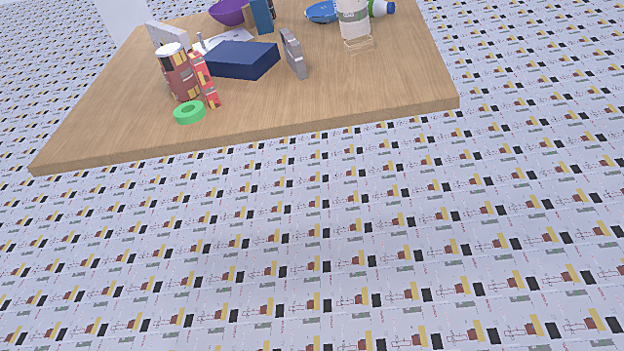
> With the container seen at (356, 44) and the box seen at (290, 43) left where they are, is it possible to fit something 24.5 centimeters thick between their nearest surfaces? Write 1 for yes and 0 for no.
0
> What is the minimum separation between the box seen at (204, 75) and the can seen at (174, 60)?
5.2 centimeters
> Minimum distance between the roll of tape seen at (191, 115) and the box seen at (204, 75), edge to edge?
1.0 centimeters
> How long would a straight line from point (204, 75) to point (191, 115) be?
8.9 centimeters
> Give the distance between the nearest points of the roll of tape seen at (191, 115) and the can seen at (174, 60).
3.6 centimeters
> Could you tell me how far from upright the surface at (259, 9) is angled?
0°
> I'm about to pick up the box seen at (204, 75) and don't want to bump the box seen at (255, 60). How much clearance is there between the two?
9.4 centimeters
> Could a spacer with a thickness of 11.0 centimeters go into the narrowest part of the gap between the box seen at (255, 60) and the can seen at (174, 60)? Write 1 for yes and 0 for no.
0
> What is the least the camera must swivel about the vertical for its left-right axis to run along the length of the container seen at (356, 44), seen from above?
17°
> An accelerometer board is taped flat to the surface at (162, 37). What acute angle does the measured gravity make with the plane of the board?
0°
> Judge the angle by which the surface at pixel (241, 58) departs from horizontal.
0°
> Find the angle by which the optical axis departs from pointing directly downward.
51°
